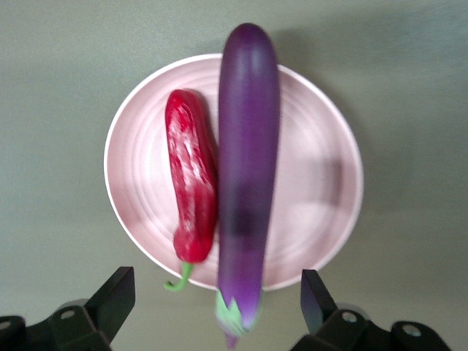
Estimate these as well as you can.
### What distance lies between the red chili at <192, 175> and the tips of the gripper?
Roughly 0.078 m.

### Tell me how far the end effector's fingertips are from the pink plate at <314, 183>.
Roughly 0.113 m.

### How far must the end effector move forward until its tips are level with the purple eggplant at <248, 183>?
Roughly 0.020 m.

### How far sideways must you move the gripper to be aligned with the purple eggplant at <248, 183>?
Right by 0.018 m.

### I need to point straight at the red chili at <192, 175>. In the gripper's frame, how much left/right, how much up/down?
Left by 0.021 m, up by 0.061 m.

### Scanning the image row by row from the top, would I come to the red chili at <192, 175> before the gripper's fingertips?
Yes.

